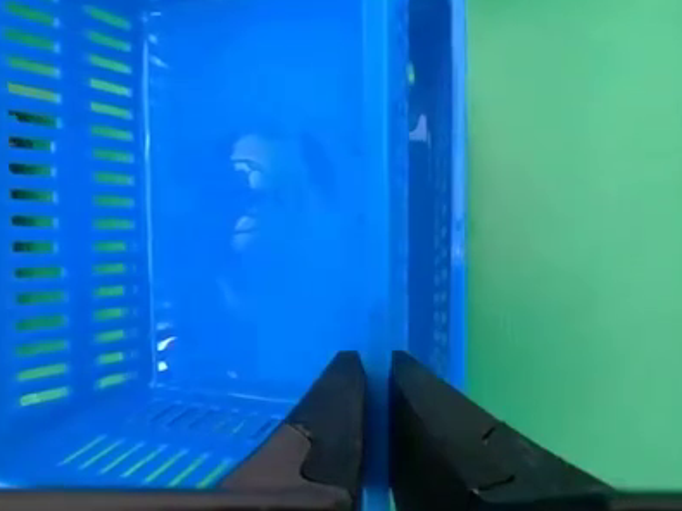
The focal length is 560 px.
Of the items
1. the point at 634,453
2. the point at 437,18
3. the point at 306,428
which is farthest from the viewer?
the point at 634,453

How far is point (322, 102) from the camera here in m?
0.16

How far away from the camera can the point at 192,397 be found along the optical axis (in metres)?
0.18

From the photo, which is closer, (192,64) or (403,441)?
(403,441)

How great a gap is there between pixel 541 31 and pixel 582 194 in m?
0.07

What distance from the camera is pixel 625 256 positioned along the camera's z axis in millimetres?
214

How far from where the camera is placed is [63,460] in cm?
14.3

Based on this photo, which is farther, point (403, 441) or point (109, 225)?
point (109, 225)

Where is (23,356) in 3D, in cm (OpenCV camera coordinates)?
(-8.6, 2.7, 14.6)

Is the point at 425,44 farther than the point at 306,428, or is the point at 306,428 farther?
the point at 425,44

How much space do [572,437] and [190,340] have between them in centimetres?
14.5

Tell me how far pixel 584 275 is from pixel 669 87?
0.08 metres

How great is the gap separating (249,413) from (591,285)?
0.447 ft

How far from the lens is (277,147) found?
0.17 metres

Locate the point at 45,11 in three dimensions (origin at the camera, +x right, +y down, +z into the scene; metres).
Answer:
(-0.081, -0.067, 0.152)

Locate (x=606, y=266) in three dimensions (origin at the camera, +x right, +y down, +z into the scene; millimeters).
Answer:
(100, 4, 215)

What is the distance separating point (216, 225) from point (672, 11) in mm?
189

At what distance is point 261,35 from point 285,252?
6.4 cm

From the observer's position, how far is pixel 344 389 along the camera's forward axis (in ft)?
0.28

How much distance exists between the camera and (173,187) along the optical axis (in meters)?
0.18

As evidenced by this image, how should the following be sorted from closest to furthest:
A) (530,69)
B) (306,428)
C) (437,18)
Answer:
(306,428)
(437,18)
(530,69)

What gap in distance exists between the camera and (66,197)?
0.16m

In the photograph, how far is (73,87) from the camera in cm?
16.0
